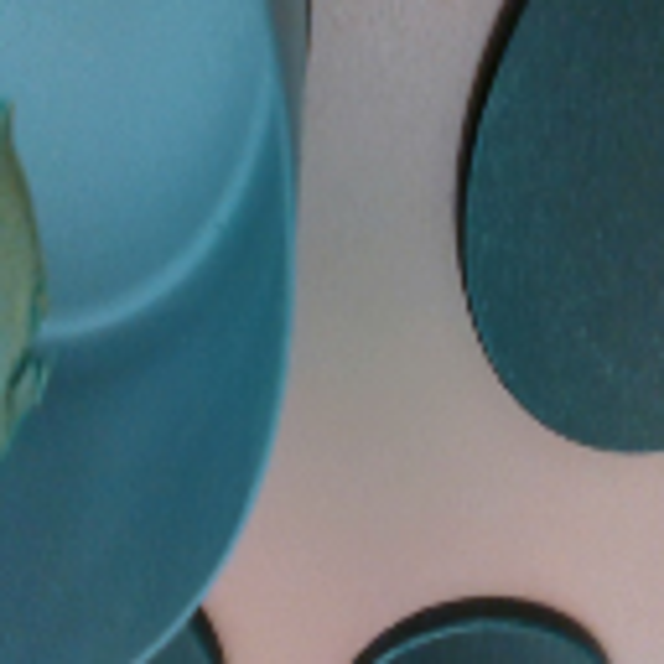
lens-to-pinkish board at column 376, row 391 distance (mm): 111
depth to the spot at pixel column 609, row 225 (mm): 100
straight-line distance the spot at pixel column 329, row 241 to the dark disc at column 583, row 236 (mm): 40
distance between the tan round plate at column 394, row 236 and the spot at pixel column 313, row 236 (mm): no tan round plate visible
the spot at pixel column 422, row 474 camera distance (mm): 117
